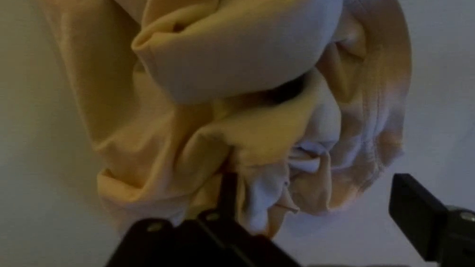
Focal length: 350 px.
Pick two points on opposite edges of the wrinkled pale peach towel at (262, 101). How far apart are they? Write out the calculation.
Actual size ≈ 18.2 cm
Edges: (76, 101), (404, 101)
Size in the image = 404 - 76 = 328 px
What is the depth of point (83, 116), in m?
0.202
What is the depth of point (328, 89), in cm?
17.1
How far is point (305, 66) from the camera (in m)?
0.147
